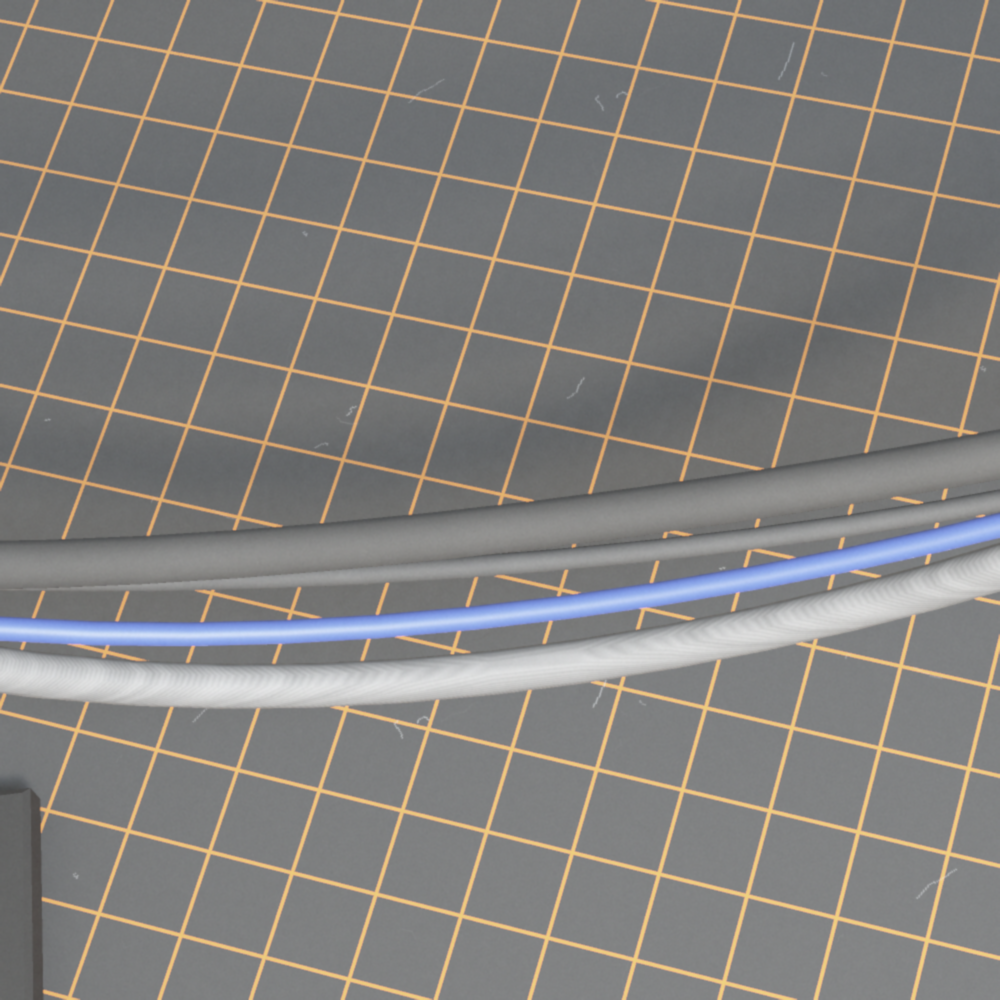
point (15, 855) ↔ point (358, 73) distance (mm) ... 293
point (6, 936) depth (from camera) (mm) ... 858
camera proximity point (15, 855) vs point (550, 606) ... point (550, 606)
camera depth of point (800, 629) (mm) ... 692
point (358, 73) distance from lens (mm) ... 983
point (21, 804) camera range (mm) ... 874
